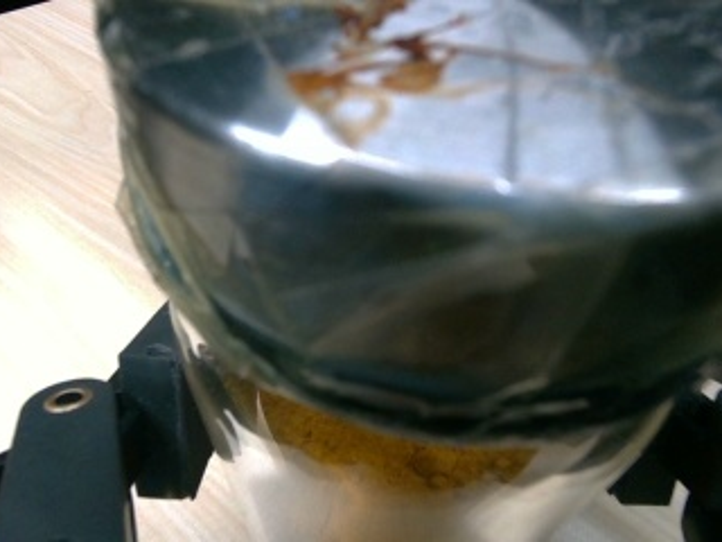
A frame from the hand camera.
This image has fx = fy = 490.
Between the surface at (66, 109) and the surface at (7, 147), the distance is 4 cm.
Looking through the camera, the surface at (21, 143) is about 24 cm away.
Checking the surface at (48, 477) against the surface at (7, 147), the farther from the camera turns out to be the surface at (7, 147).
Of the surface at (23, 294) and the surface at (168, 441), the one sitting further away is the surface at (23, 294).
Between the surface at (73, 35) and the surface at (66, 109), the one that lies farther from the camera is the surface at (73, 35).
